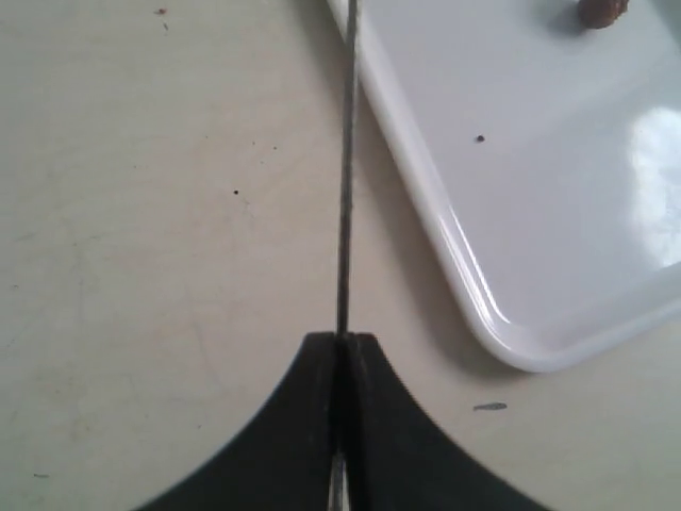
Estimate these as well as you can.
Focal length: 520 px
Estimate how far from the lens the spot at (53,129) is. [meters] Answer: Somewhere near 0.209 meters.
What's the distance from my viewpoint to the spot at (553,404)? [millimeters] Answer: 214 millimeters or so.
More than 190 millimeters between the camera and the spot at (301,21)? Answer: yes
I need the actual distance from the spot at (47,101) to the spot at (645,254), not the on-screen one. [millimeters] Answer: Estimated: 265 millimeters.
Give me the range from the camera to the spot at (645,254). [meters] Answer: 0.240 meters from the camera.
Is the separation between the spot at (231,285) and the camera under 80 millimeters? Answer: no
